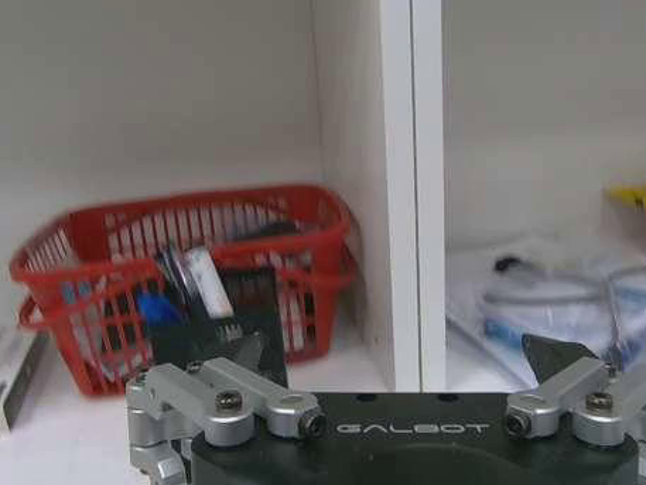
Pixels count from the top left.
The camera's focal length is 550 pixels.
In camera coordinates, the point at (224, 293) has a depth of 363 mm.
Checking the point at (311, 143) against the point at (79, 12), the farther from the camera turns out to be the point at (311, 143).
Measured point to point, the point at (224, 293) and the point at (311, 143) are 249 mm apart.
